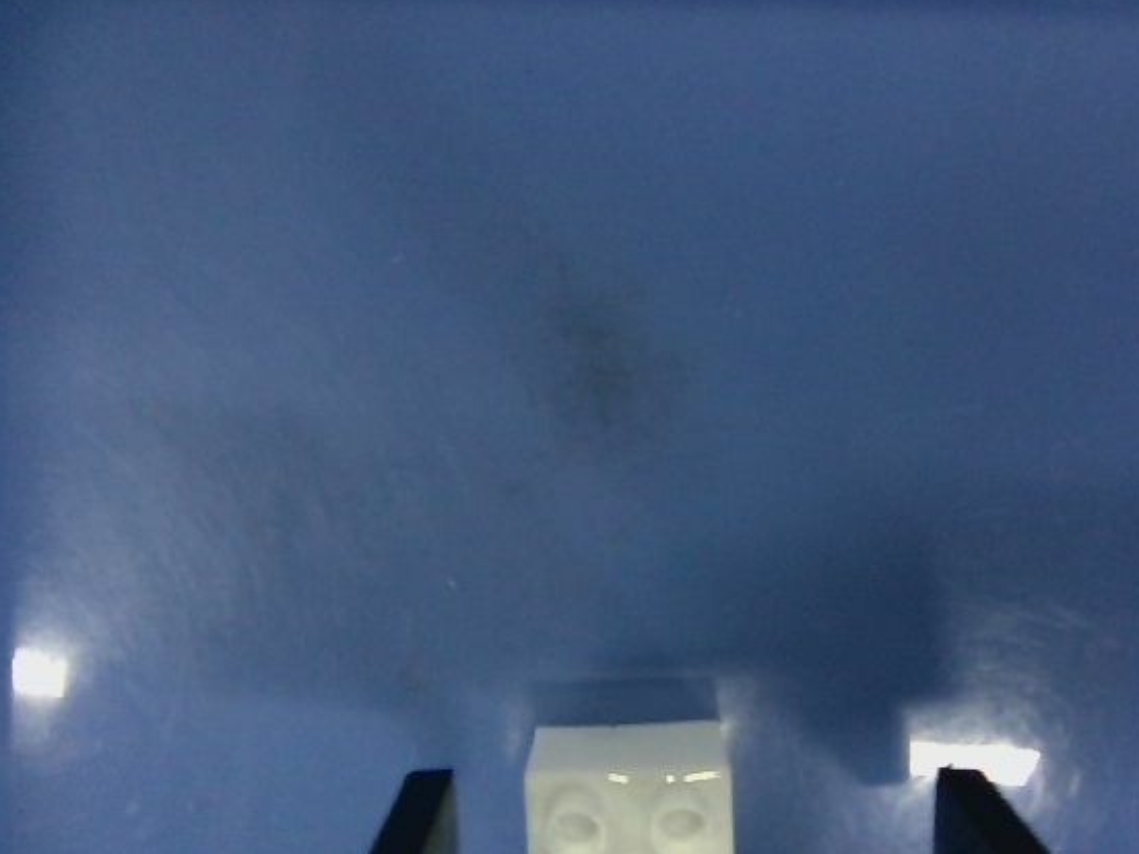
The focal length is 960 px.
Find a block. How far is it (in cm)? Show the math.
Pixel: (628, 801)
Endpoints: (529, 838), (731, 832)
Span in the image = sqrt((731 - 529)**2 + (838 - 832)**2) = 202 px
Real span ~ 3.1 cm
Distance = focal length * real span / span in the image = 960 * 3.1 / 202 = 14.7 cm
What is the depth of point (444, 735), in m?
0.166
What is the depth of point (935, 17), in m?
0.150
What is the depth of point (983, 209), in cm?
15.3
